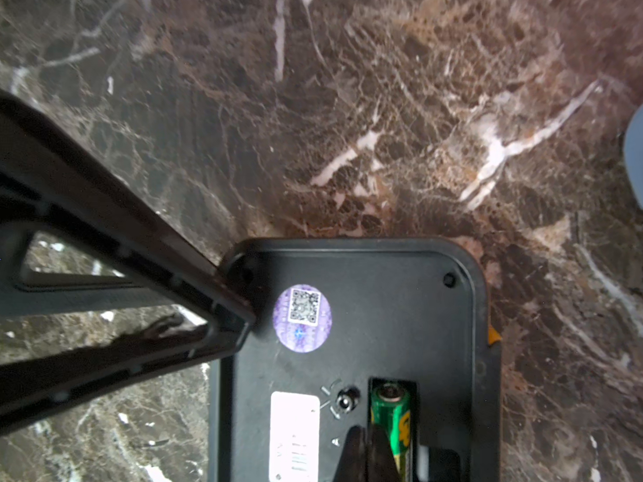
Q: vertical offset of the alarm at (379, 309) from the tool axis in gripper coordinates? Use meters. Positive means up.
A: +0.03
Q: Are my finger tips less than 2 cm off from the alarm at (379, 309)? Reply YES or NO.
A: NO
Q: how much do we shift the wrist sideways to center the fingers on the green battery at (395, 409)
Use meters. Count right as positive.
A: +0.01
